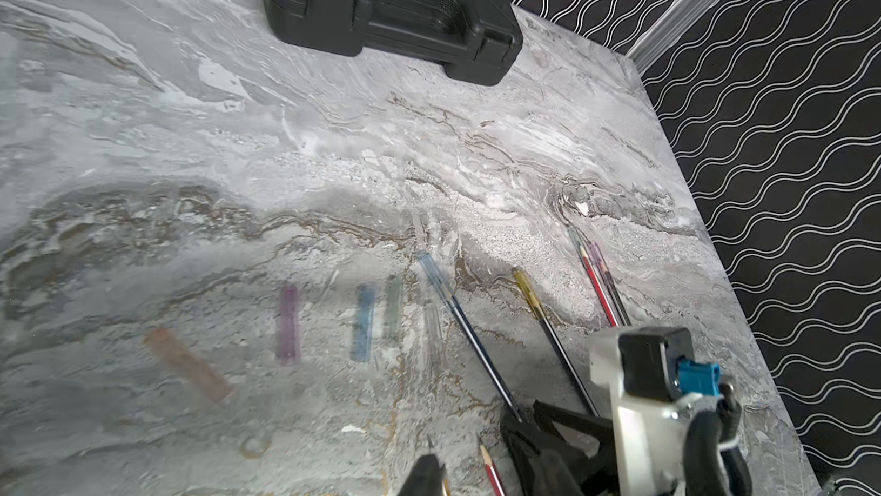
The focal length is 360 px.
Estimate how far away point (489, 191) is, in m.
0.356
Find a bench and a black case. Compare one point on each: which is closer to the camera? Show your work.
Bench: pixel (150, 133), depth ~ 21.9 cm
Black case: pixel (391, 14), depth ~ 30.7 cm
Comparison: 21.9 < 30.7
Answer: bench
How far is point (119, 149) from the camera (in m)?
0.209
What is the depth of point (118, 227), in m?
0.196
